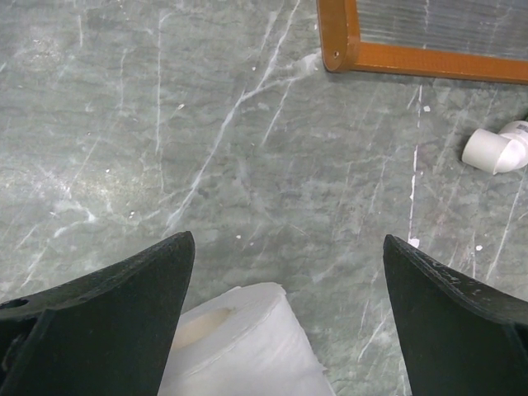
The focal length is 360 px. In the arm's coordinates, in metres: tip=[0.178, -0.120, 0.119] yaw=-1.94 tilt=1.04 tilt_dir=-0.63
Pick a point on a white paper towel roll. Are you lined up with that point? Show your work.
White paper towel roll: at (240, 355)
Where the gripper would land if lowered vertically: (227, 238)
Offset right in the image ≈ -0.014 m, after correcting for the viewing angle (in raw pixels, the point is right of the landing spot)
Offset up in the image ≈ -0.049 m
Image right, in the arm's axes = (cos(yaw), sin(yaw)) = (cos(-1.94), sin(-1.94)) = (-0.361, -0.933)
Image up, in the arm's axes = (-sin(yaw), cos(yaw)) = (0.933, -0.361)
Move = offset right × image right + offset up × image up = -0.014 × (-0.361, -0.933) + (-0.049) × (0.933, -0.361) = (-0.041, 0.031) m
Goal = tip + move = (0.178, -0.120) + (-0.041, 0.031) = (0.137, -0.089) m
Length of the move = √((-0.041)² + 0.031²) = 0.051 m
Lined up (within 0.02 m)? 0.051 ≥ 0.02, so no
